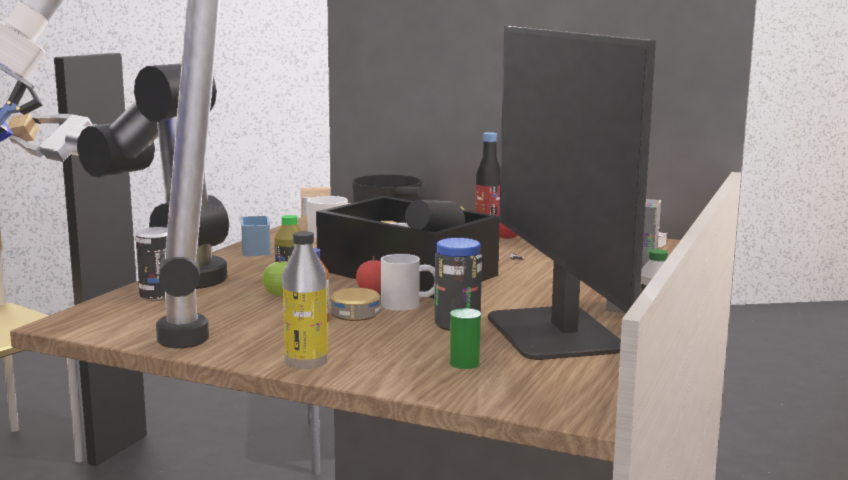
Range to the cup at 434,215, in meters? 1.83 meters
Where along the depth axis is the spot at pixel 409,261, counting from the camera, in meters? 1.75 meters
How far are the monitor at 575,178 and the spot at pixel 59,2 from each other, in meters? 0.80 meters
farther from camera: the mug at 402,282 or the cylinder at 465,338? The mug
